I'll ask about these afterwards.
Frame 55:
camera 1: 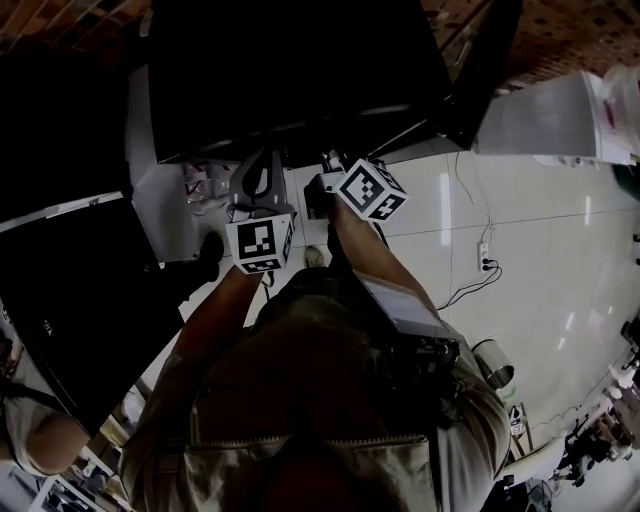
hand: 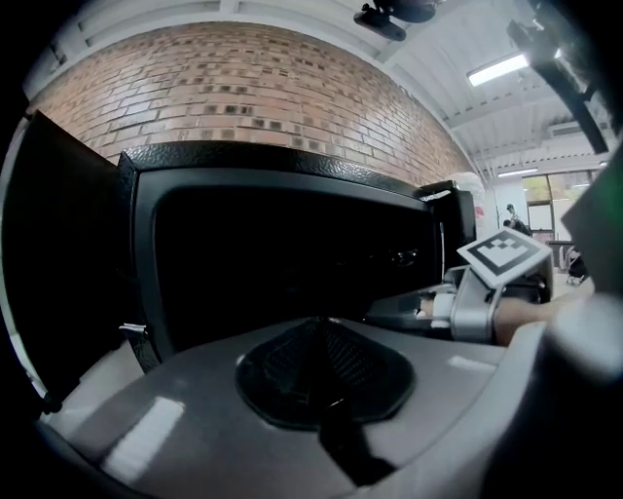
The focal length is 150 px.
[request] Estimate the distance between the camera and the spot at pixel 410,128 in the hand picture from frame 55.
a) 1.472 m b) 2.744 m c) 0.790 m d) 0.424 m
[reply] c
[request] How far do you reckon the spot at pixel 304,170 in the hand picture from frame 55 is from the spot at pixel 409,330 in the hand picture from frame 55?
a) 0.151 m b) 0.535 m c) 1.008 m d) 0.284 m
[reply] a
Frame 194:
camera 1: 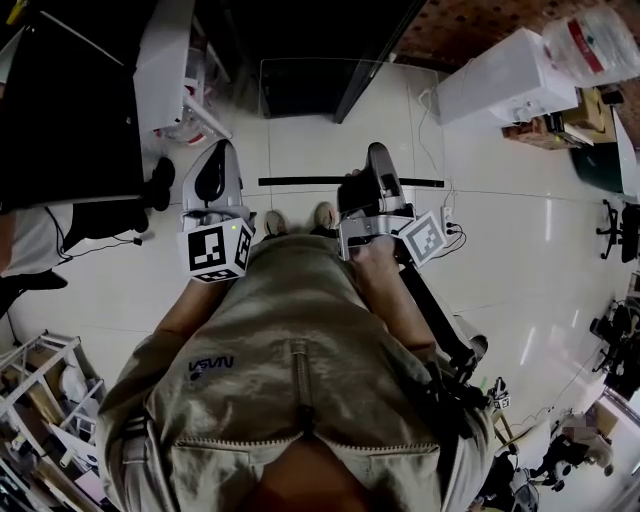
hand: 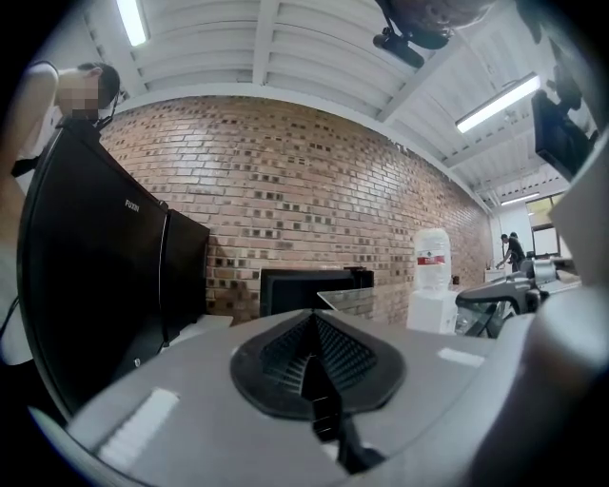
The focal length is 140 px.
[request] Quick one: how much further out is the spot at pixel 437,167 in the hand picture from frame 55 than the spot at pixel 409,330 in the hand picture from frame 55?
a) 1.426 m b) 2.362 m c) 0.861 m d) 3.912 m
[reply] c
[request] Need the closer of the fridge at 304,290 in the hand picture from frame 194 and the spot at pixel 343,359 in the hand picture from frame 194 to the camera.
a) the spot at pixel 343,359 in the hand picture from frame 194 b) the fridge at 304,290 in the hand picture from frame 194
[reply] a
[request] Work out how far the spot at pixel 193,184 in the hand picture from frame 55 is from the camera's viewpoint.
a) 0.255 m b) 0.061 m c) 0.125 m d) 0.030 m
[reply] b
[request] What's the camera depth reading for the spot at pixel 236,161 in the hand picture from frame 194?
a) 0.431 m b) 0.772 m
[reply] b
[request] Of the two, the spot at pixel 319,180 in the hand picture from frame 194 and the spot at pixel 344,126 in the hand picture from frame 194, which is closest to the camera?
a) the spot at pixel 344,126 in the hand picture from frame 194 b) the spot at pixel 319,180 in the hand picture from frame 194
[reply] b
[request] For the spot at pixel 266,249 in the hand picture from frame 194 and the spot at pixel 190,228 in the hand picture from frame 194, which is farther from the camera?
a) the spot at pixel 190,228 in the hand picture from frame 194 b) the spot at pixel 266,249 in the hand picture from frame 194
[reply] b
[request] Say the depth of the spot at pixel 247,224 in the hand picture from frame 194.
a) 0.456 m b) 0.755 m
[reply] b
